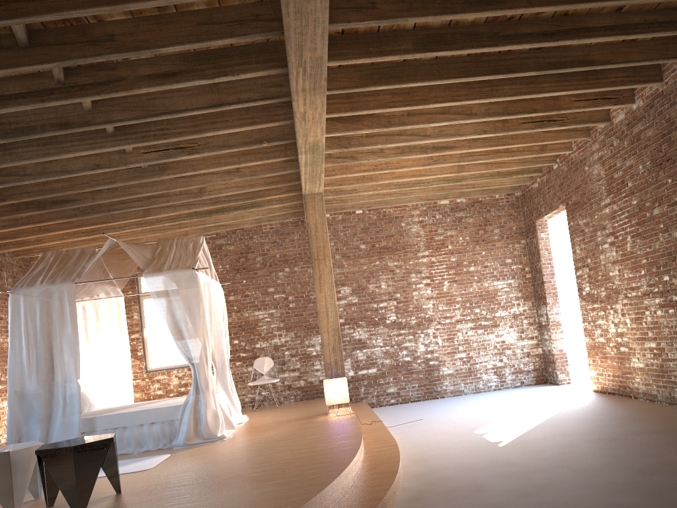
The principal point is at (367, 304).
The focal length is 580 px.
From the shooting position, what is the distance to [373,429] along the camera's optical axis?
734 cm

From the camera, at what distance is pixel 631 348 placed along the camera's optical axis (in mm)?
7873

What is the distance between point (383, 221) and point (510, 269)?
2.59m

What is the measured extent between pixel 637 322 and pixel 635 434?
2.31 m

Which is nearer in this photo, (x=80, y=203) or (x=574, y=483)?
(x=574, y=483)

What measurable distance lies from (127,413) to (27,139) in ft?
10.6

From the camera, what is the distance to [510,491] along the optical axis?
4.42 m

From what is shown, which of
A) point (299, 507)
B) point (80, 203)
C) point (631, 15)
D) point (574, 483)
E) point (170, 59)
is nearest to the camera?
point (299, 507)

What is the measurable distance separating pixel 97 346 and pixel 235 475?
16.4ft

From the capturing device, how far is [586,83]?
6.46 meters

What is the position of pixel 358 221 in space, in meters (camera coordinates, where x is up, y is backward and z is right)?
(1.56, -10.96, -0.19)

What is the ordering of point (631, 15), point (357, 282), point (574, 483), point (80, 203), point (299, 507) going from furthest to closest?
point (357, 282), point (80, 203), point (631, 15), point (574, 483), point (299, 507)

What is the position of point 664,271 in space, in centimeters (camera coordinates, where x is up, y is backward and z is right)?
(39, -694, 353)

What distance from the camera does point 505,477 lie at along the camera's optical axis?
4822 mm

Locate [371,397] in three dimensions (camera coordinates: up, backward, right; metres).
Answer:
(-1.72, -10.75, 0.08)

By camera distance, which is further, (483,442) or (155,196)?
(155,196)

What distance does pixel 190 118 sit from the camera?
607 centimetres

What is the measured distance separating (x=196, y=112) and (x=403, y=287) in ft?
19.9

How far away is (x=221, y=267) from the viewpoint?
35.1 ft

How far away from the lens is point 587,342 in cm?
916

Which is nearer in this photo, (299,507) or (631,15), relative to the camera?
(299,507)

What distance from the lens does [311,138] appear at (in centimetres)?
607

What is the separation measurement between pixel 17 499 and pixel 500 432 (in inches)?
190
